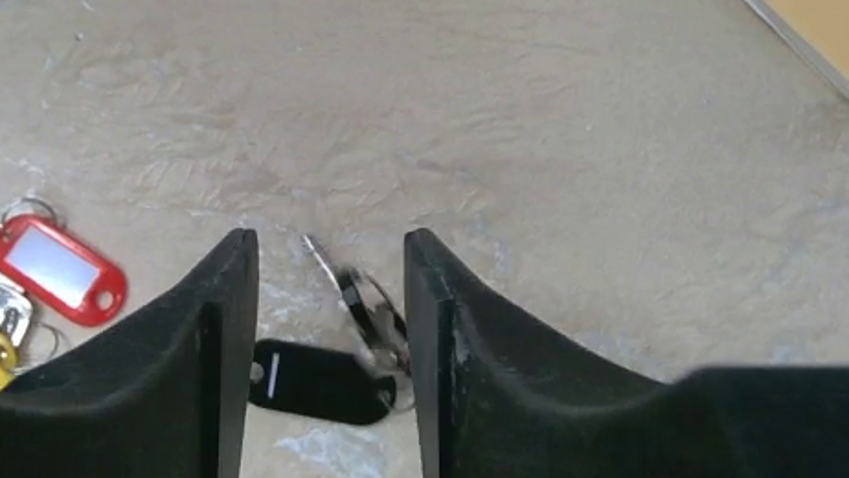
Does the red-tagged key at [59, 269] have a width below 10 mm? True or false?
False.
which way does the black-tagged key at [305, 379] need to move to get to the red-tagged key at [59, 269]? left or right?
Left.
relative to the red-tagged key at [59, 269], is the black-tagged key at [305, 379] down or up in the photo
Down.
